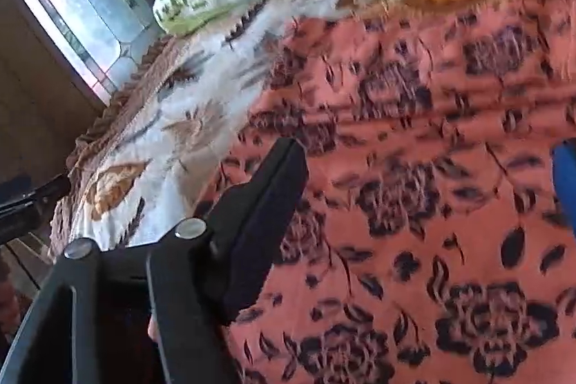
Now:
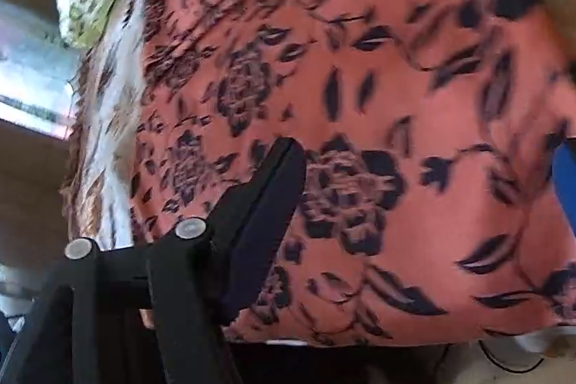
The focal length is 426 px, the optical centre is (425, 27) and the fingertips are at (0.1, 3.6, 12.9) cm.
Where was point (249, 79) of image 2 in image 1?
[409, 193]
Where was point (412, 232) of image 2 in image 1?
[546, 368]
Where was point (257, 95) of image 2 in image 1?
[415, 212]
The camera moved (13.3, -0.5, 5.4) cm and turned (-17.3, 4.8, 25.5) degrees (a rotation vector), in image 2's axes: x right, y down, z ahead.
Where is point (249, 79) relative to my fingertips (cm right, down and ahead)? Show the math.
Match in image 1: (409, 193)
Lens distortion: too large to triangulate
Estimated depth: about 30.9 cm
Right of the camera: about -13.6 cm
Down from the camera: about 4.0 cm
Offset = (right, down, depth) - fingertips = (-13.6, 4.0, 30.9) - (0.1, 3.6, 12.9) = (-13.7, 0.4, 18.0) cm
Between the fingers? no
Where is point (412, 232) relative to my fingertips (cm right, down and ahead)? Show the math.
Match in image 1: (546, 368)
Lens distortion: too large to triangulate
Estimated depth: about 19.1 cm
Right of the camera: about -0.6 cm
Down from the camera: about 10.0 cm
Offset = (right, down, depth) - fingertips = (-0.6, 10.0, 19.1) - (0.1, 3.6, 12.9) = (-0.7, 6.4, 6.2) cm
Between the fingers? no
